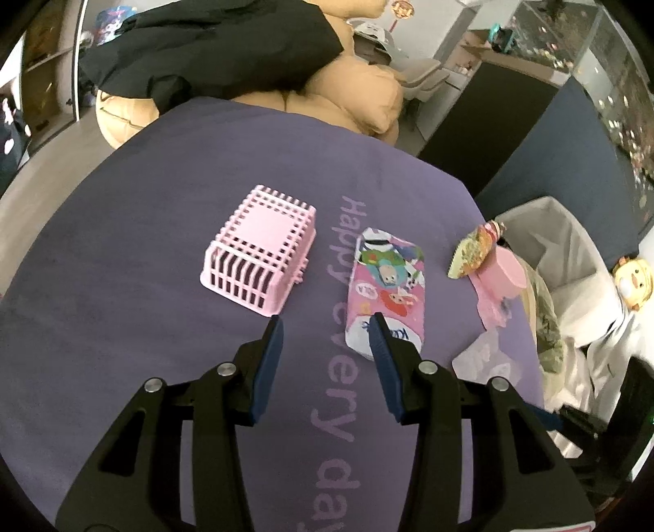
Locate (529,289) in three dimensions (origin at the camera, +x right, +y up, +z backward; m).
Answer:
(0.282, -0.037, -0.259)

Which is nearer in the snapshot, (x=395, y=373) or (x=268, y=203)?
(x=395, y=373)

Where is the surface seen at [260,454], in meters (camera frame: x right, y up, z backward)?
(-0.033, -0.101, -0.101)

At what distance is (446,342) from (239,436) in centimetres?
16.7

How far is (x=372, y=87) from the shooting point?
0.428 m

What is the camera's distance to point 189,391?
2.71 inches

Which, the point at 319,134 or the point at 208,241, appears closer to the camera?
the point at 208,241

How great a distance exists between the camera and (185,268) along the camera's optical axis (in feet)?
0.499

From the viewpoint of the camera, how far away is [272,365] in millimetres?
89

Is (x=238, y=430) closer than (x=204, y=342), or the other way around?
(x=238, y=430)

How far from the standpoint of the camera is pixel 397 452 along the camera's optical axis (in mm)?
119

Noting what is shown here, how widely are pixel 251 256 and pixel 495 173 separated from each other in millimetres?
556

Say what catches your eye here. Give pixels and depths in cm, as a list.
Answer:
- flat pink cartoon wrapper (386, 293): 17.7 cm
- crumpled snack bag (474, 250): 21.9 cm

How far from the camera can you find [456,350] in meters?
0.180

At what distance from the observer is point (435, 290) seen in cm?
21.4

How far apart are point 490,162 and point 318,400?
1.983 feet

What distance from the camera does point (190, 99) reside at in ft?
1.017

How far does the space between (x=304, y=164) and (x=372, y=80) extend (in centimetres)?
34.3
